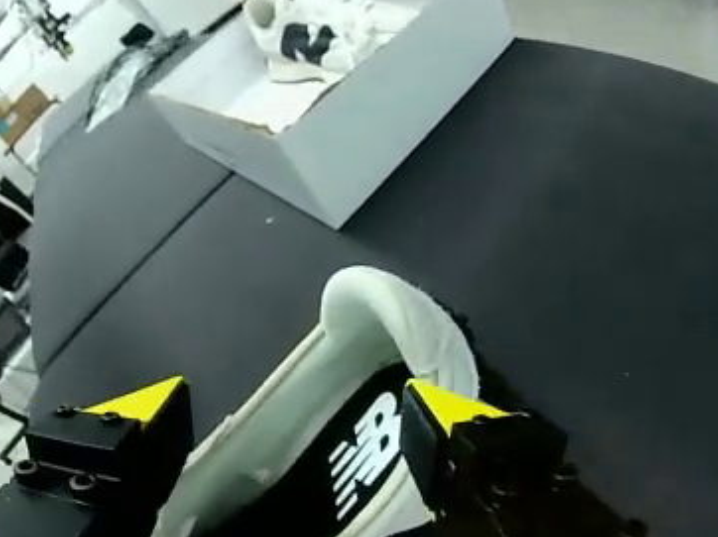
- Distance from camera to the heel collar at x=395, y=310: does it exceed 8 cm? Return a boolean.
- true
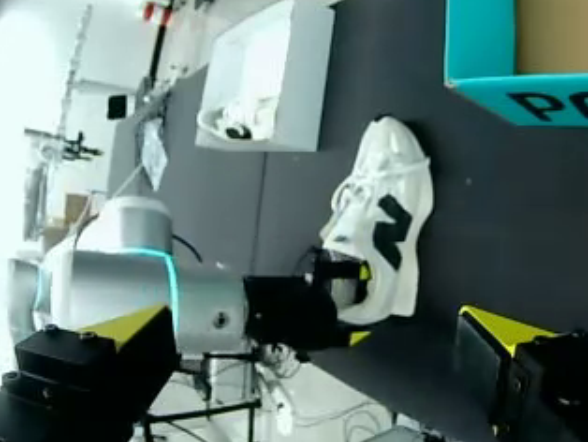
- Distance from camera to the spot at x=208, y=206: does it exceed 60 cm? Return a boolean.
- true
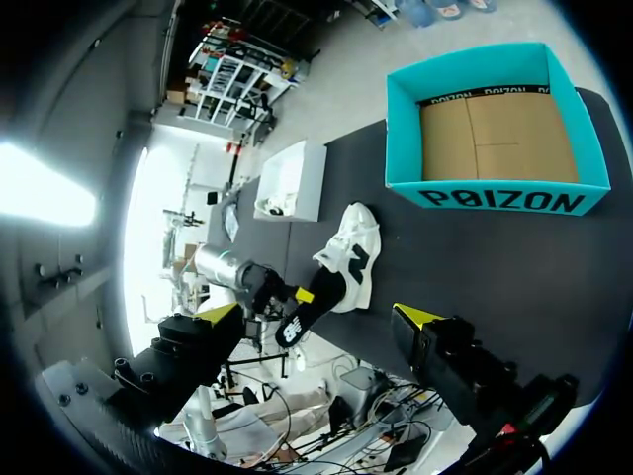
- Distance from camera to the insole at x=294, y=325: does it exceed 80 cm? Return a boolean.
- false
